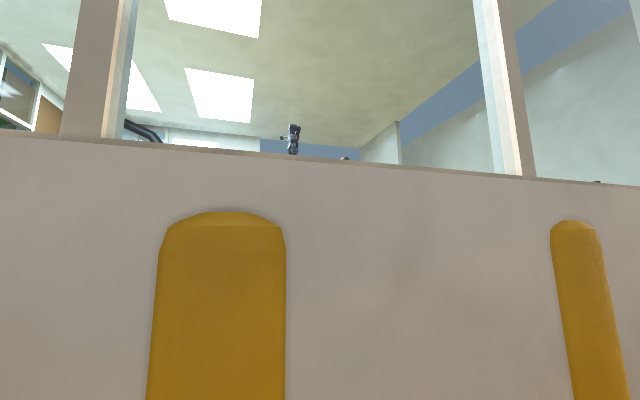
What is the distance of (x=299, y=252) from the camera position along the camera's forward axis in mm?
593

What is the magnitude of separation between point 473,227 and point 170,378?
80.3 cm

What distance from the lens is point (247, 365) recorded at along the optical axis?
49.4 cm

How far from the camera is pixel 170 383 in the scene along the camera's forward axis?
463 mm

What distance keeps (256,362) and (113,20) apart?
0.811 m

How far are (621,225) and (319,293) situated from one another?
117.8cm

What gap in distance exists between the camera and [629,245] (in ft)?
3.137

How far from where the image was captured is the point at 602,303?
80.4 centimetres

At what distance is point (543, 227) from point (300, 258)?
803 millimetres

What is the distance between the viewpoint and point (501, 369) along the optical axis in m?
0.702

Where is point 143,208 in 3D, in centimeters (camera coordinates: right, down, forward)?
(-34.9, 1.7, 51.5)

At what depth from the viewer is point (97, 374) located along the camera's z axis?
17.85 inches

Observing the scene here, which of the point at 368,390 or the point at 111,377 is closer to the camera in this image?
the point at 111,377

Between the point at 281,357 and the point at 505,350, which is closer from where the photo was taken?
the point at 281,357

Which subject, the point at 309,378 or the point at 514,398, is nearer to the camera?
the point at 309,378

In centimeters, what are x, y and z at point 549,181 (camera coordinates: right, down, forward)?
(83.7, -6.7, 95.1)

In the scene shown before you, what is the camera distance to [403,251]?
2.207 ft

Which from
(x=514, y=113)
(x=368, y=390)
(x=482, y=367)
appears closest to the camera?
(x=368, y=390)

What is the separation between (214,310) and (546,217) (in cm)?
101.5

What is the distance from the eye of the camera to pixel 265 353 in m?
0.516

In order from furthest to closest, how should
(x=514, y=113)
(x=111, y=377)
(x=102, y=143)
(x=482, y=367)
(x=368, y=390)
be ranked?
1. (x=514, y=113)
2. (x=482, y=367)
3. (x=368, y=390)
4. (x=102, y=143)
5. (x=111, y=377)

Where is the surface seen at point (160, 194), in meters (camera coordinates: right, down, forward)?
(-0.323, -0.011, 0.528)

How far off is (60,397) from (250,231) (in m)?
0.405
